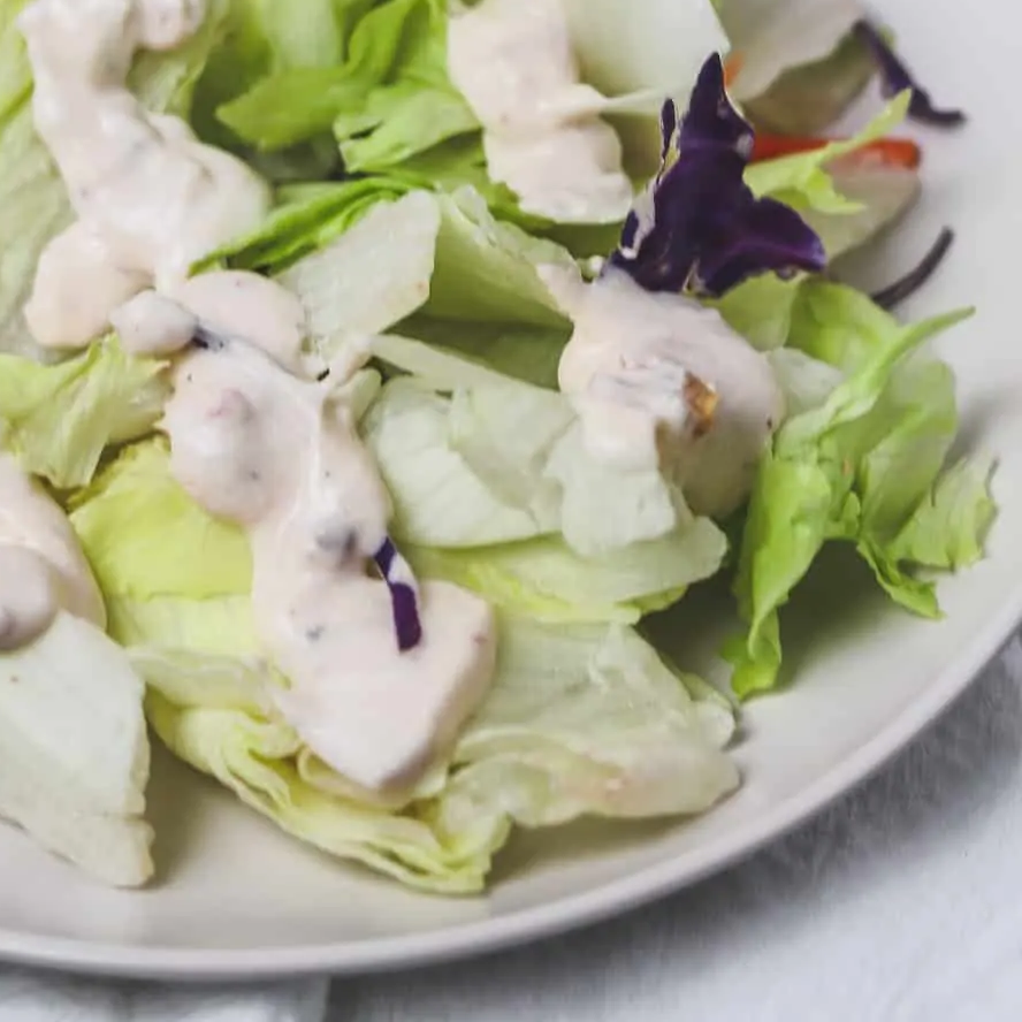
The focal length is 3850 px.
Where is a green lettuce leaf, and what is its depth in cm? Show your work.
Pixel: (464, 803)
Endpoints: (97, 579), (712, 803)
Span in pixels = sqrt((712 - 97)^2 + (803 - 579)^2) = 655 px
Actual span: about 7.9 cm
Distance from the camera = focal length * actual span / span in pixels = 3850 * 7.9 / 655 = 46.4 cm
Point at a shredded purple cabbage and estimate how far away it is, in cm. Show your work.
Pixel: (712, 206)
Endpoints: (706, 61), (723, 294)
Span in pixels = sqrt((723 - 706)^2 + (294 - 61)^2) = 234 px
Actual span: about 2.9 cm
Distance from the camera = focal length * actual span / span in pixels = 3850 * 2.9 / 234 = 47.7 cm
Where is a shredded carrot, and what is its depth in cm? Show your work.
Pixel: (820, 144)
Endpoints: (754, 144), (918, 154)
Span in pixels = sqrt((918 - 754)^2 + (154 - 144)^2) = 164 px
Actual span: about 2.3 cm
Distance from the camera = focal length * actual span / span in pixels = 3850 * 2.3 / 164 = 54.0 cm
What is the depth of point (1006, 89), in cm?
53.0
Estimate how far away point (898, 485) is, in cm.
48.3
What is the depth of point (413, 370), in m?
0.485
